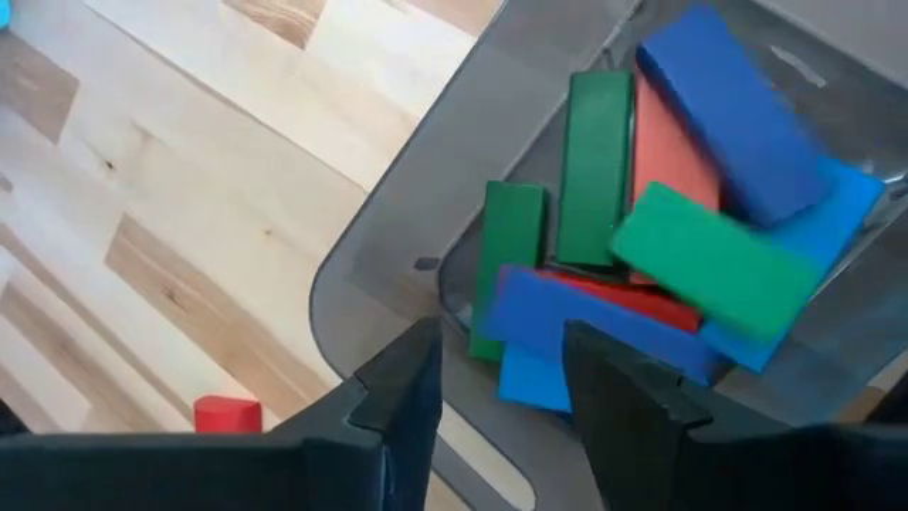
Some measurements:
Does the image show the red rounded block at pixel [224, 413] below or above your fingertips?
Below.
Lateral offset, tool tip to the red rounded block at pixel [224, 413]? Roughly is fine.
14 cm left.
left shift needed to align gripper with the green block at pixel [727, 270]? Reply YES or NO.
NO.
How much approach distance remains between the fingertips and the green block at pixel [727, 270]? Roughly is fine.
5 cm.
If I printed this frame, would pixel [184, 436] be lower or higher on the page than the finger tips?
Lower.
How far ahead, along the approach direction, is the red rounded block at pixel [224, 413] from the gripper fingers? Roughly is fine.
10 cm.
